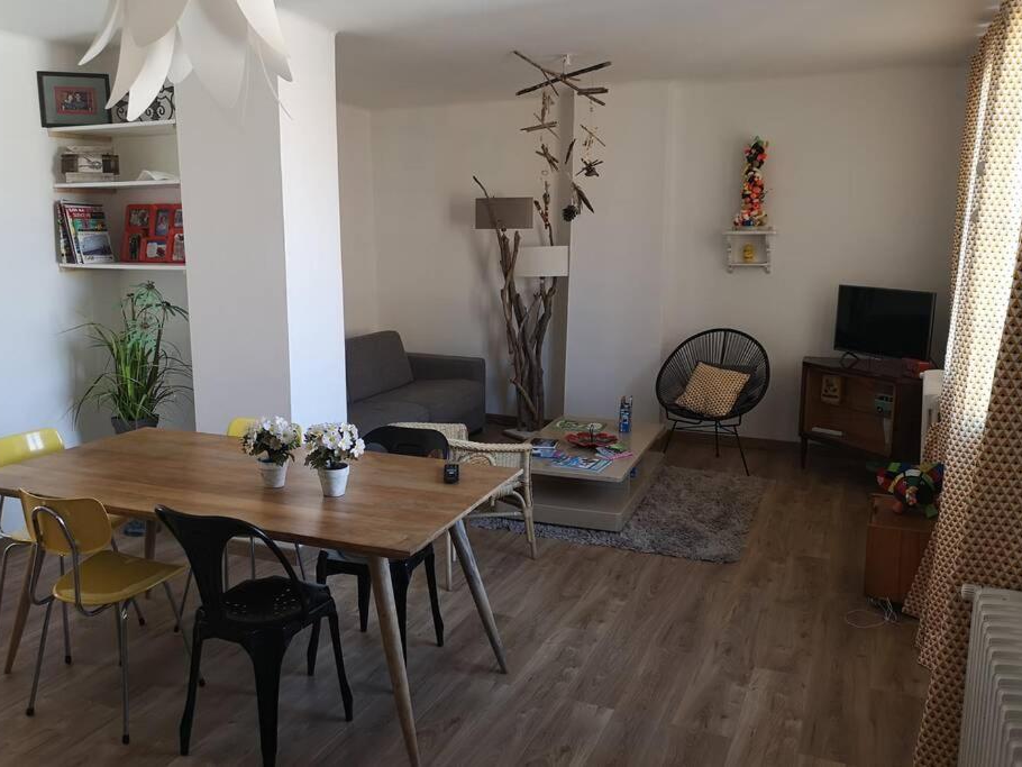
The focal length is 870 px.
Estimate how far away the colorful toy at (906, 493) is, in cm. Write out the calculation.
Opposite edges: (876, 482), (943, 482)
Real size ≈ 29.3 cm
Apparent size = 943 - 876 = 67 px
Distance = focal length × real size / apparent size = 870 × 29.3 / 67 = 380.5 cm
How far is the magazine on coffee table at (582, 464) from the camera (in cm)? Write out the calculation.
Opposite edges: (552, 461), (610, 465)
Real size ≈ 33.1 cm
Apparent size = √((610 - 552)² + (465 - 461)²) = 58 px
Distance = focal length × real size / apparent size = 870 × 33.1 / 58 = 496.5 cm
